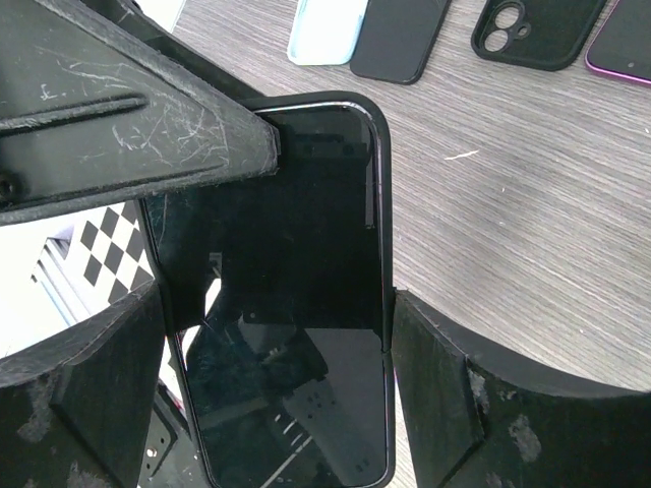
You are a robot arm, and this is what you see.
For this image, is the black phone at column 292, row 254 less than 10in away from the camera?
Yes.
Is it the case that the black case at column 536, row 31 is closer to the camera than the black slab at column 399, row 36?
Yes.
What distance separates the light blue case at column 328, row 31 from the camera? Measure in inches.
16.8
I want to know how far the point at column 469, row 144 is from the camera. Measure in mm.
350
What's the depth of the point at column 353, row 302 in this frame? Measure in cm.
13.9
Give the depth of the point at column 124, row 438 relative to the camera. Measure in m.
0.101
